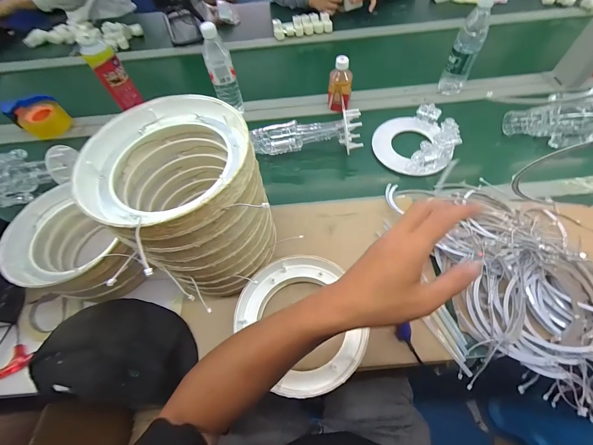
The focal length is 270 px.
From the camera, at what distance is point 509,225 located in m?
0.522

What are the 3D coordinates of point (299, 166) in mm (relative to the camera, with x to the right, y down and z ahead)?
(10, -153, 754)

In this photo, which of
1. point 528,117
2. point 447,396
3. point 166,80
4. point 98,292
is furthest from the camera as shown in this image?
point 166,80

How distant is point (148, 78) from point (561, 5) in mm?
1717

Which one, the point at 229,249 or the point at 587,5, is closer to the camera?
the point at 229,249

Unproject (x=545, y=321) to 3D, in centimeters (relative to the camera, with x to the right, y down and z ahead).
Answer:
(42.1, 16.6, 45.3)

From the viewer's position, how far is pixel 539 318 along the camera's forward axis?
45.8cm

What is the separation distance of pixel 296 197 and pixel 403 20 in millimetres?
927

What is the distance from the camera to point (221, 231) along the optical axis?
0.354m

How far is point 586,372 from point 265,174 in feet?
2.434

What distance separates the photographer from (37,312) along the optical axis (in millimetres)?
575

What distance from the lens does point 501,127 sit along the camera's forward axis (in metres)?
0.709

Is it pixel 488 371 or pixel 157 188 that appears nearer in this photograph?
pixel 157 188

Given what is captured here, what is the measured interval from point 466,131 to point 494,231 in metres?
0.362

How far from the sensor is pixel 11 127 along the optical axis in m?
0.752

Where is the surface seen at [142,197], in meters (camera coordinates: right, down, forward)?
(-0.242, -0.040, 0.439)

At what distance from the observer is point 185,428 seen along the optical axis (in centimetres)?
27.0

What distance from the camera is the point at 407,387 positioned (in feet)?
1.894

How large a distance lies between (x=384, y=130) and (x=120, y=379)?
29.98 inches

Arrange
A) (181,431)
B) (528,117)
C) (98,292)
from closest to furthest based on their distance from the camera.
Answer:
(181,431)
(98,292)
(528,117)

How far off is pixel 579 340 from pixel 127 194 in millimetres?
731

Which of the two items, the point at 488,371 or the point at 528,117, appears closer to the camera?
the point at 528,117

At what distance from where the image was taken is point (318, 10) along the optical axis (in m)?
1.014
